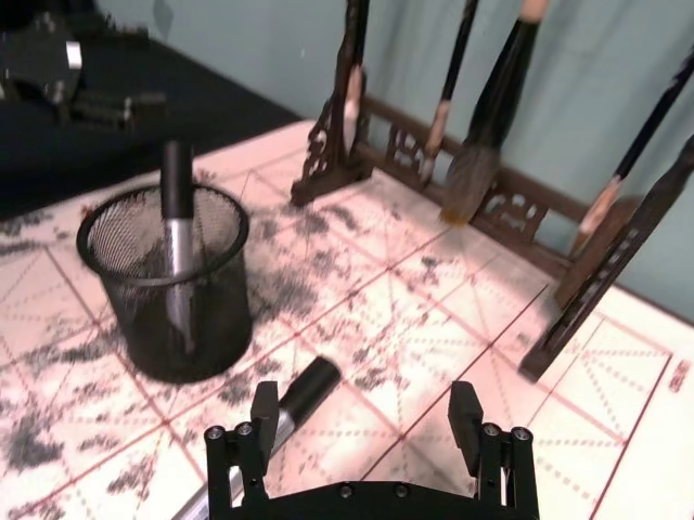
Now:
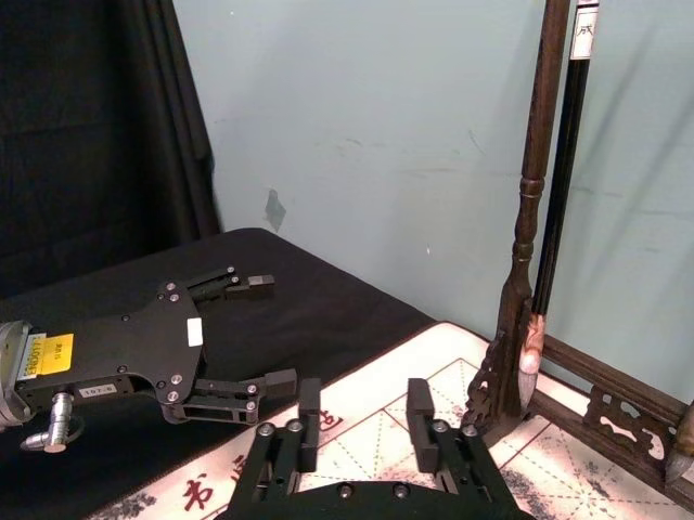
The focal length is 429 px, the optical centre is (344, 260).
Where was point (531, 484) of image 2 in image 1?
[351, 214]
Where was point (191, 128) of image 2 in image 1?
out of view
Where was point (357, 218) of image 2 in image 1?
[242, 20]
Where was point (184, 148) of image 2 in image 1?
out of view
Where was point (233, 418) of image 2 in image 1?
[113, 127]
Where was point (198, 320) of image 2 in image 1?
[77, 44]
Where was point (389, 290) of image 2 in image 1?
[270, 95]
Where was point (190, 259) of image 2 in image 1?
hidden
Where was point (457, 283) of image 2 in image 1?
[324, 83]
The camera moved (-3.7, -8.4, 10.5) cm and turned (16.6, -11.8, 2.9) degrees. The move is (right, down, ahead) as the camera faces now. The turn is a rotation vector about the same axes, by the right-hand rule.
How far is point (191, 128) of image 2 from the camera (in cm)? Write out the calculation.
In image 1: out of view, so can't triangulate
Estimated depth ≈ 76.1 cm
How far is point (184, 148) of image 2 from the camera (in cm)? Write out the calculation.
In image 1: out of view, so can't triangulate
Estimated depth ≈ 76.2 cm
